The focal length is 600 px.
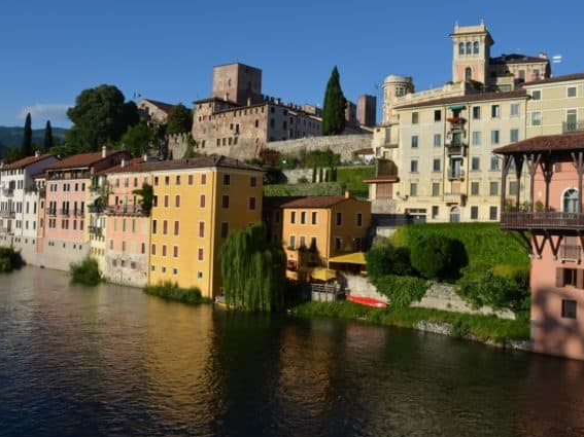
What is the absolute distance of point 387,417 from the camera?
74.7 feet

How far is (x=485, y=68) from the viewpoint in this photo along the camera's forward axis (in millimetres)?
76239

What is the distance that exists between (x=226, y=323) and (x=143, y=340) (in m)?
6.15

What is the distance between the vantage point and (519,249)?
125 ft

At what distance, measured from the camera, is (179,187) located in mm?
52130

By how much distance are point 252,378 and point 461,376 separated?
9.61 m

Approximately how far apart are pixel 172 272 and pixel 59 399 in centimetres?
2688

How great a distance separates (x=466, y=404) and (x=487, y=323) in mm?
11538

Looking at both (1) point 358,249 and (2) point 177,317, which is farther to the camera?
(1) point 358,249

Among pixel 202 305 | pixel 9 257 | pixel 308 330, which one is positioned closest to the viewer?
pixel 308 330

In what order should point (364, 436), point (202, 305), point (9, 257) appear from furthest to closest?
point (9, 257) > point (202, 305) > point (364, 436)

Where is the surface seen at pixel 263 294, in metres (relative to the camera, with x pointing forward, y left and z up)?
(43.05, 2.02, -5.40)

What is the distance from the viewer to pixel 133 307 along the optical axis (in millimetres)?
45077

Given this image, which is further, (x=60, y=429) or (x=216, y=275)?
(x=216, y=275)

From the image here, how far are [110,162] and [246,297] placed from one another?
32783mm

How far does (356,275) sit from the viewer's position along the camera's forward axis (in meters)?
43.7

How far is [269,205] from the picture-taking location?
175 feet

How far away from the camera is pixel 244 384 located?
26.9 meters

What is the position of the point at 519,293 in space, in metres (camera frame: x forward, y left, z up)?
(34.11, -13.14, -4.35)

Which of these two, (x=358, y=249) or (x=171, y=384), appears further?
(x=358, y=249)

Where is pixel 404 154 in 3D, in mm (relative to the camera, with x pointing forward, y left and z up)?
(54214, -10247, 5825)

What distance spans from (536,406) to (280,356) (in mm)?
12821

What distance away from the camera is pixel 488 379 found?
2713cm
